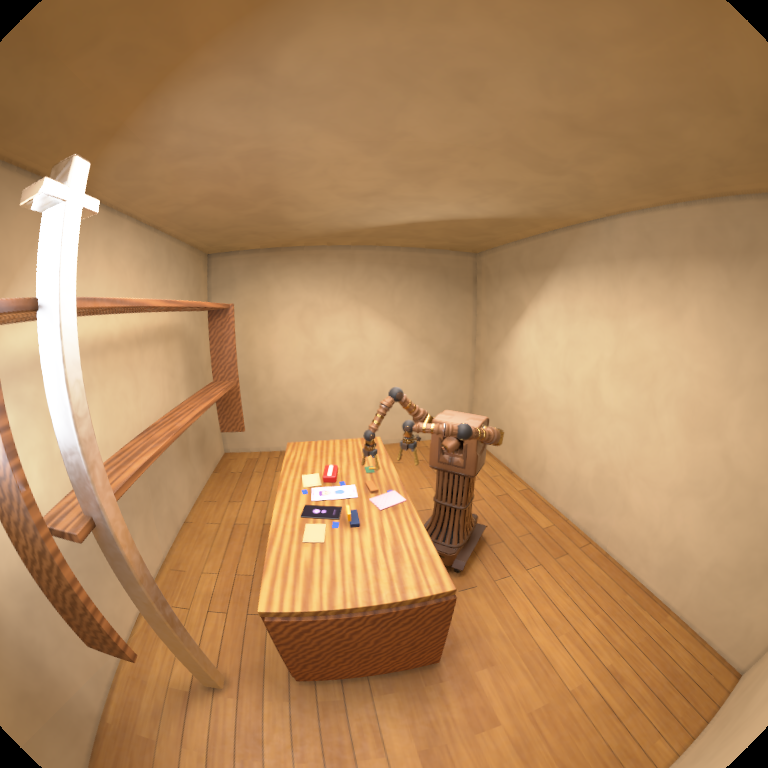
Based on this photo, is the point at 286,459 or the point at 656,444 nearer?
the point at 656,444

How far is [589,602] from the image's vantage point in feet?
4.556

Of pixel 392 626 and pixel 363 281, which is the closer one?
pixel 392 626

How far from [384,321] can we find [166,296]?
2.512 metres

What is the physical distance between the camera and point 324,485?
1.873 m

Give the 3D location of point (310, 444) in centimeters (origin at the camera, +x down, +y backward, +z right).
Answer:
(50.1, -248.8, -60.9)

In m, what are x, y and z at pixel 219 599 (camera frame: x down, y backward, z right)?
(1.449, -1.524, -1.106)

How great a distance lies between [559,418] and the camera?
2.530m

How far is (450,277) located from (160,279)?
334.0cm

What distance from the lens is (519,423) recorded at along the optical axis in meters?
3.181

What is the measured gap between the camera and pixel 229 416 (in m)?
2.648

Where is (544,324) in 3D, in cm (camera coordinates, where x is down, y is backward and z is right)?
(-57.2, -267.1, 154.3)

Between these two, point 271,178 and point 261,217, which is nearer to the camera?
point 271,178

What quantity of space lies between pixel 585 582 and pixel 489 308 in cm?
317.6

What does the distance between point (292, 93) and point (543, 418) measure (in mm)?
3108

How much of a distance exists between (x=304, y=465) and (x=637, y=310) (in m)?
2.624

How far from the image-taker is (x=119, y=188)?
104.1 centimetres

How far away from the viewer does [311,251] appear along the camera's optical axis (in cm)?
343.2

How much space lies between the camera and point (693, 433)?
1.190 meters

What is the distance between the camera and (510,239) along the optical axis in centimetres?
290.4

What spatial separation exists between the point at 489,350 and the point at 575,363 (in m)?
1.517

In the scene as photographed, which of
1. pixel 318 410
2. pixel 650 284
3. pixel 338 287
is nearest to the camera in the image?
pixel 650 284

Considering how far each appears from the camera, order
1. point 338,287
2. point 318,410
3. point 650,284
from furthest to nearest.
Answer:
1. point 318,410
2. point 338,287
3. point 650,284
